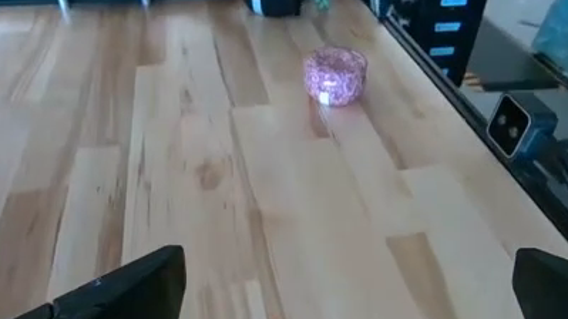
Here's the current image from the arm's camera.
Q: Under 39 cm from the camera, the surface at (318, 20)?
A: No
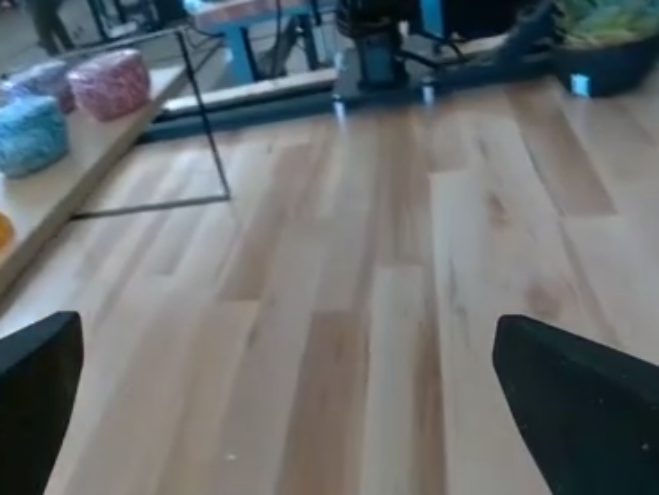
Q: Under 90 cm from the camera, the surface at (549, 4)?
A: Yes
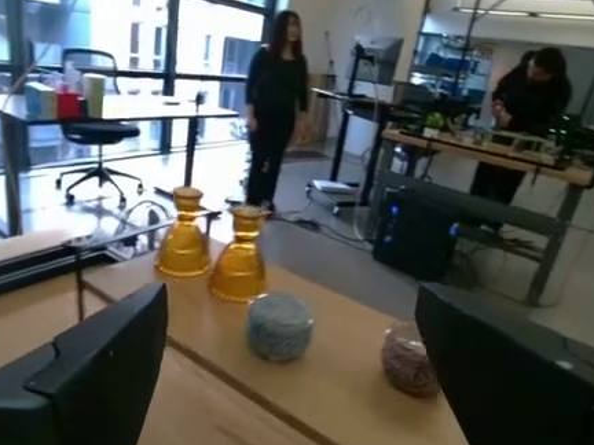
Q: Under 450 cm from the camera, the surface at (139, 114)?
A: Yes
